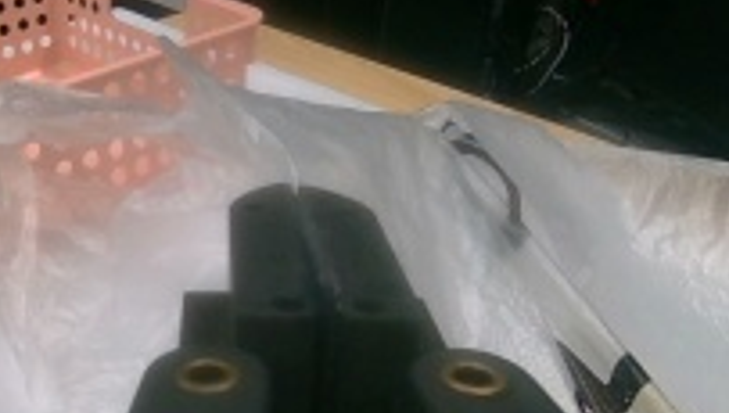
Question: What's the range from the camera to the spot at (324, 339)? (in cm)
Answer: 8.1 cm

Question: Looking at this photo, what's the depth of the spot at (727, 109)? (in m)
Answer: 1.858 m

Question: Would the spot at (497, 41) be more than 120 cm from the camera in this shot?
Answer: Yes

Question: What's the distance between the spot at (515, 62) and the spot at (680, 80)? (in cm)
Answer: 36.8 cm

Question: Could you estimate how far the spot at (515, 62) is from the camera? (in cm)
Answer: 203.6 cm

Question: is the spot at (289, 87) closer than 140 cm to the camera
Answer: Yes

